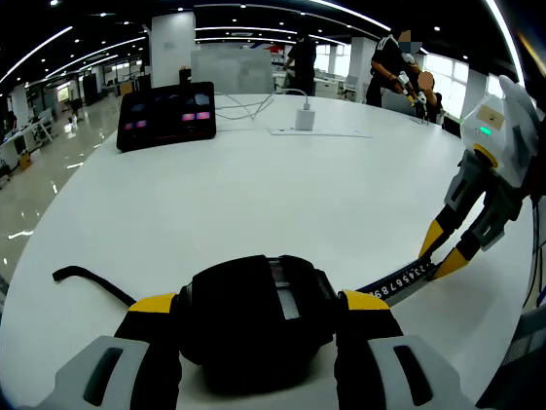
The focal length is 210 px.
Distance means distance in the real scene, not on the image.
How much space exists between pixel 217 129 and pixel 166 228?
1.125 feet

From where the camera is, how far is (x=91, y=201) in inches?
8.97

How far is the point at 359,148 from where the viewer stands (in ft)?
1.478

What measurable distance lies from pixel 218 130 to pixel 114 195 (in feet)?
0.964

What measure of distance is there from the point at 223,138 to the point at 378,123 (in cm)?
65.4

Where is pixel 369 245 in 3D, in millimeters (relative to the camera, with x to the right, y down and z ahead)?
(110, 47, 214)

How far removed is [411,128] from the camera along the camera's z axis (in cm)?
82.4

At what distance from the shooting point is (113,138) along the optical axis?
0.434 m

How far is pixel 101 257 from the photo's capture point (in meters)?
0.162

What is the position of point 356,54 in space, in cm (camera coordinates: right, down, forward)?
(255.0, -446.3, 454.2)

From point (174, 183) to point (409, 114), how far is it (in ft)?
5.338

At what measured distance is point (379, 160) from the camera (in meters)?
0.411

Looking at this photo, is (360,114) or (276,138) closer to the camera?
(276,138)

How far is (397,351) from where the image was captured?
0.163ft

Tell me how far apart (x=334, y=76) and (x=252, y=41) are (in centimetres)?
271.3

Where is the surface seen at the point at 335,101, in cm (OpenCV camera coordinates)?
(35.1, -57.1, 100.6)

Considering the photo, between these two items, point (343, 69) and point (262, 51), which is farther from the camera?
point (343, 69)

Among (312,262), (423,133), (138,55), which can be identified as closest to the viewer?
(312,262)

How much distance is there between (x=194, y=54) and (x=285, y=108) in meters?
0.635

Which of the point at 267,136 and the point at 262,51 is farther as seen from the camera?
the point at 262,51

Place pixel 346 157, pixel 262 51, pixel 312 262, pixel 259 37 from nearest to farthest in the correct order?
pixel 312 262, pixel 346 157, pixel 262 51, pixel 259 37

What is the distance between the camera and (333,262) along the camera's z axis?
0.195 meters

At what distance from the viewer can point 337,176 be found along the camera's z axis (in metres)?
0.329
